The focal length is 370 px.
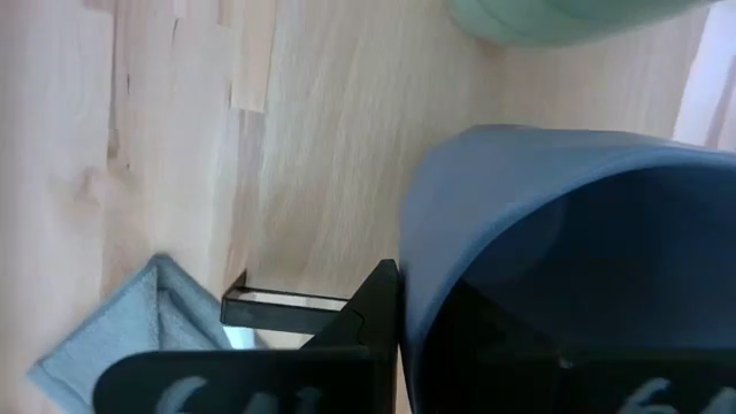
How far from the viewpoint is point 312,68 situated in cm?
16.5

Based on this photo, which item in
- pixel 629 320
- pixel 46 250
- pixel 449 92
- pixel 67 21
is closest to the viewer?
pixel 629 320

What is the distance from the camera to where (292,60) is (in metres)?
0.16

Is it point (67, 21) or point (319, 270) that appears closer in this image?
point (319, 270)

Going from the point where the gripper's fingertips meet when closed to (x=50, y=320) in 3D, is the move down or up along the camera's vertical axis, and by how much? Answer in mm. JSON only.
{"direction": "down", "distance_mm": 75}

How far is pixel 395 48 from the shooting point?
0.546ft

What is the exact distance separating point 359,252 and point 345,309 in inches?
4.16

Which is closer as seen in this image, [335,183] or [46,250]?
[335,183]

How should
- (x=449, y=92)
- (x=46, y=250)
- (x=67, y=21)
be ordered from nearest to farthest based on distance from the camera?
(x=449, y=92) → (x=67, y=21) → (x=46, y=250)

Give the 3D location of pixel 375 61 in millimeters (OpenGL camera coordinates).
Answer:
(2, 67, -167)

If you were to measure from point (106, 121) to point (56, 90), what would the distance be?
0.139 ft

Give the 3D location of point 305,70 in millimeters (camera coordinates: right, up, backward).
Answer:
(-30, 62, -165)

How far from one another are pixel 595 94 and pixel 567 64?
2.0cm

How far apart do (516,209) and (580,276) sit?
0.298 feet

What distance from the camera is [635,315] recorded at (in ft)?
0.40

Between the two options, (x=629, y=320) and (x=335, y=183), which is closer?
(x=629, y=320)

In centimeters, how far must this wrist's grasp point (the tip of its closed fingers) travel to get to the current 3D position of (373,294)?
3.1

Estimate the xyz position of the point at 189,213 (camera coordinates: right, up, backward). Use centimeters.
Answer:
(-15.5, -0.2, -31.5)

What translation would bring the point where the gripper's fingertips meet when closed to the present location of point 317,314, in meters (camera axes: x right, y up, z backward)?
(-0.032, -0.022, -0.039)

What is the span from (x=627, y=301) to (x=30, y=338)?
0.43 meters

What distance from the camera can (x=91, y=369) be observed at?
309 mm

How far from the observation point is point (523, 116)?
175 mm

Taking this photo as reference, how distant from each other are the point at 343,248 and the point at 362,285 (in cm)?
9.2

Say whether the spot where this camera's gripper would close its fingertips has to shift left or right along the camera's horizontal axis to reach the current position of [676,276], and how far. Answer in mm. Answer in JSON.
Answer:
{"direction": "right", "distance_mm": 88}

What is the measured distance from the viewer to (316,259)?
0.18 m

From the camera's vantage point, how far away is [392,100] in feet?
0.56

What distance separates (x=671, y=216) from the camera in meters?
0.12
